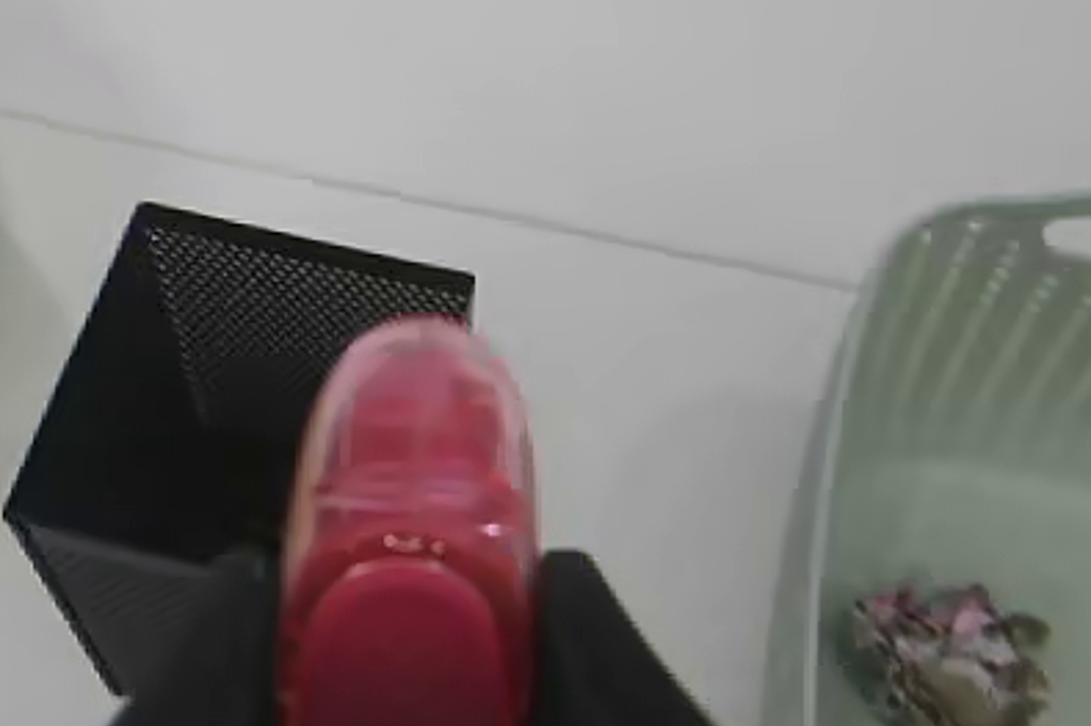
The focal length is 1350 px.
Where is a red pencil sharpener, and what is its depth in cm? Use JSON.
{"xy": [401, 564], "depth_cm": 9.9}
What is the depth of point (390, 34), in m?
0.443
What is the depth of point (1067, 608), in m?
0.339
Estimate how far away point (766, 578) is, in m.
0.347
